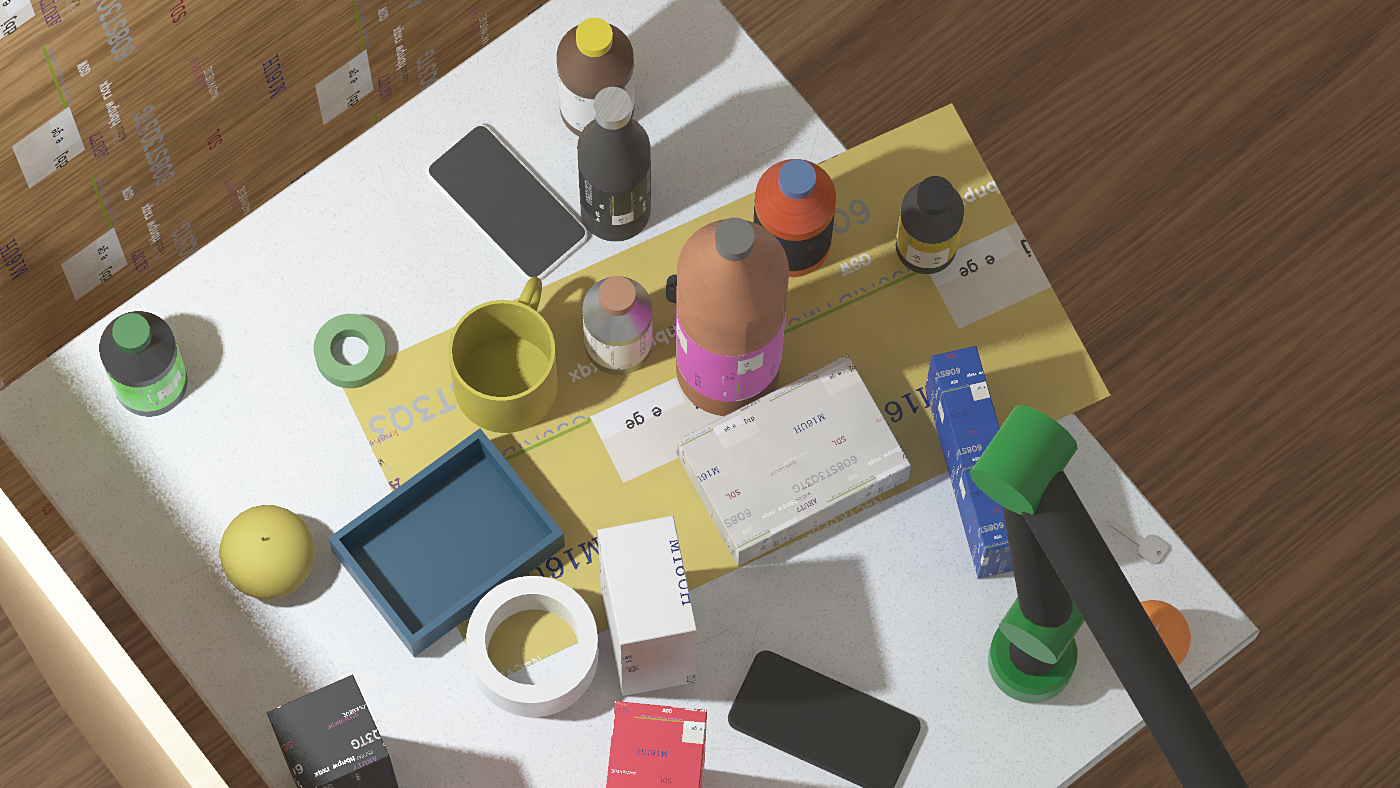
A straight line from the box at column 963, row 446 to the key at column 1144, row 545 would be 18 centimeters long.
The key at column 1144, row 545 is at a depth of 327 centimeters.
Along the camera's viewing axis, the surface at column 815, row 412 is 326 centimeters out.
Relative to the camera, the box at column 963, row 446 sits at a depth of 321 centimeters.
